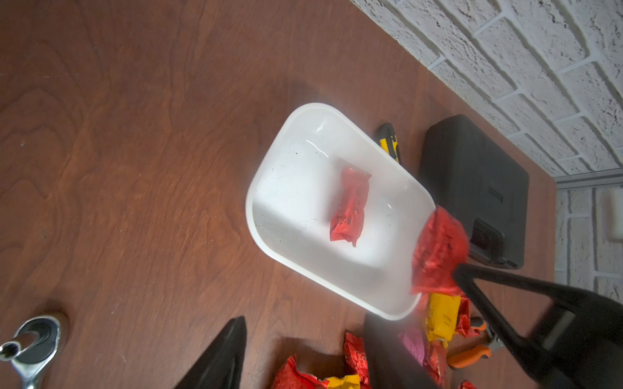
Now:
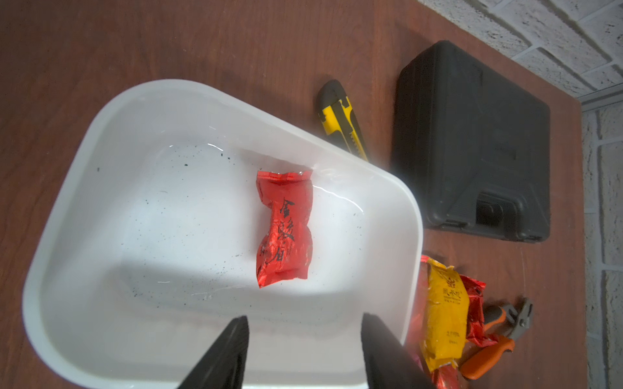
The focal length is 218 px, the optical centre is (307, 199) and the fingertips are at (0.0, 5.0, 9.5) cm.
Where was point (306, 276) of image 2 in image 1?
[355, 245]
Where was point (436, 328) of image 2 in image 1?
[436, 310]
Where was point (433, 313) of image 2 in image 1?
[435, 299]
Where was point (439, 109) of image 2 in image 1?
[455, 157]
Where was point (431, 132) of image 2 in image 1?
[449, 169]
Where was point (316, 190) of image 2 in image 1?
[369, 189]
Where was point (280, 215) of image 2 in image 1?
[355, 194]
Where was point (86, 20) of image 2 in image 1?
[262, 58]
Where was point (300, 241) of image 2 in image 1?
[358, 218]
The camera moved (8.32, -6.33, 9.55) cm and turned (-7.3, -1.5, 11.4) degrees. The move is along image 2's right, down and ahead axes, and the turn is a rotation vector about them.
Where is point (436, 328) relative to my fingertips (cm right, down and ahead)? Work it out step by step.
In image 1: (436, 310)
Lens distortion: small
Without the rotation = (436, 310) rotated by (7.3, 1.5, -11.4) degrees = (454, 252)
Parallax in y = 252 - 328 = -76 px
Pixels from centre = 252 - 199 = 53 px
Depth = (focal length × move down - pixels from centre × move ahead) / parallax = (218 × (-6.33) - 53 × 9.55) / (-76) = (-1379.94 - 506.15) / (-76) = -1886.09 / (-76) = 24.8 cm
Right of the camera ≈ 14.8 cm
Down from the camera ≈ 13.8 cm
Offset = (right, down, depth) - fingertips = (14.8, 13.8, 24.8) - (0.0, 5.0, 9.5) = (14.8, 8.8, 15.3) cm
Would the fingertips close on that exact spot? no
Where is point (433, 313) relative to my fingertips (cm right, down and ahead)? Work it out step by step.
In image 1: (435, 299)
Lens distortion: small
Without the rotation = (435, 299) rotated by (7.3, 1.5, -11.4) degrees = (452, 242)
Parallax in y = 242 - 313 = -71 px
Pixels from centre = 242 - 199 = 43 px
Depth = (focal length × move down - pixels from centre × move ahead) / parallax = (218 × (-6.33) - 43 × 9.55) / (-71) = (-1379.94 - 410.65) / (-71) = -1790.59 / (-71) = 25.2 cm
Right of the camera ≈ 14.7 cm
Down from the camera ≈ 12.4 cm
Offset = (right, down, depth) - fingertips = (14.7, 12.4, 25.2) - (0.0, 5.0, 9.5) = (14.7, 7.4, 15.7) cm
Would the fingertips close on that exact spot? no
